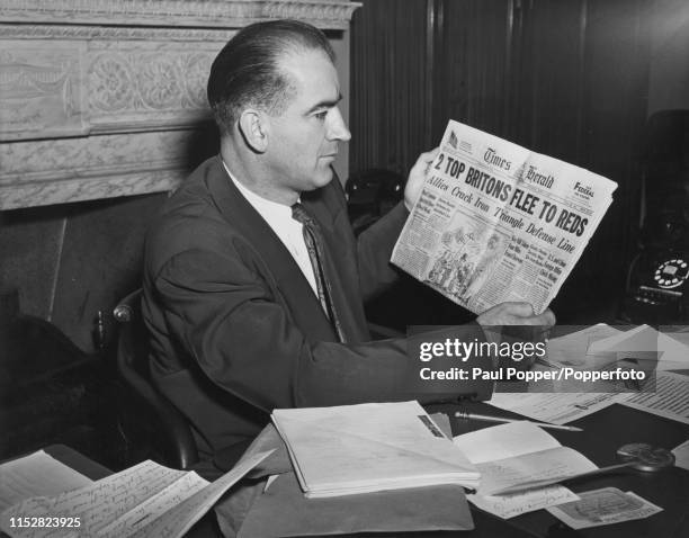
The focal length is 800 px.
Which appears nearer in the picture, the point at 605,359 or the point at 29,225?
the point at 605,359

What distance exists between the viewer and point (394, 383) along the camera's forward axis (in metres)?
1.36

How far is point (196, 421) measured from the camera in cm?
157

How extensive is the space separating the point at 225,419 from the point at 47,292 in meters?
2.00

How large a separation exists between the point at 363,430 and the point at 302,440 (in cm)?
10

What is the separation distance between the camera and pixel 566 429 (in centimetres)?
127

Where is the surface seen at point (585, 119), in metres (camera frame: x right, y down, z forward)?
(1.26, -0.78, 4.20)

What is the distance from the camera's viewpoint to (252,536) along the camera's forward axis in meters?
0.95

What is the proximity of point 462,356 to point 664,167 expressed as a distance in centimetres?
309

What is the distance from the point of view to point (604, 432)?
1268 mm

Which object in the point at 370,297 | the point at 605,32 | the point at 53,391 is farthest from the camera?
the point at 605,32

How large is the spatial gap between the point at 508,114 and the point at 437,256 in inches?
91.7

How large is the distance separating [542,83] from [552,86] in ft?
0.28

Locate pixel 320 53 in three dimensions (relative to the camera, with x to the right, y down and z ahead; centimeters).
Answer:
(-5, -44, 163)

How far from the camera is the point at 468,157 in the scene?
1663 mm

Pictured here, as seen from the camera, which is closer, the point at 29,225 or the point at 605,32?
the point at 29,225

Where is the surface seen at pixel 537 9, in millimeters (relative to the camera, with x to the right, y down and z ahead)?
(927, -1246, 3854)

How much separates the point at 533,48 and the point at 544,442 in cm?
303

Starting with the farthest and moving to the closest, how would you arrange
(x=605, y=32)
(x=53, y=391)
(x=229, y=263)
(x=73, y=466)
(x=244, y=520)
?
(x=605, y=32), (x=53, y=391), (x=229, y=263), (x=73, y=466), (x=244, y=520)

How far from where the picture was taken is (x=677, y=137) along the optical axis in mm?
3916

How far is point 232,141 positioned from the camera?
169cm

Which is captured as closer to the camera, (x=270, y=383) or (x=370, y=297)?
(x=270, y=383)

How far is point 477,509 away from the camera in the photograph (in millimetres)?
1035
